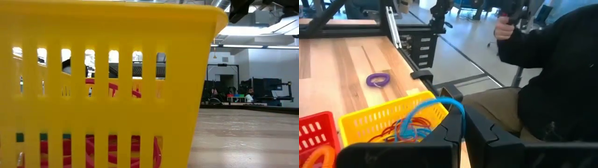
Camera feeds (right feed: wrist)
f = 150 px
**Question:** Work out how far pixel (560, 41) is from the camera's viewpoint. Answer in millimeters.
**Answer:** 497 mm

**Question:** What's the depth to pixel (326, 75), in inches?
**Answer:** 14.0 in

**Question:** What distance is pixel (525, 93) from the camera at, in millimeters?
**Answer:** 636 mm

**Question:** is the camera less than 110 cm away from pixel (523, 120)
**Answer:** yes

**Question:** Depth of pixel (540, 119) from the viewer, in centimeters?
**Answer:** 55.4 cm

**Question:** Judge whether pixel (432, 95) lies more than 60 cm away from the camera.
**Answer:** no

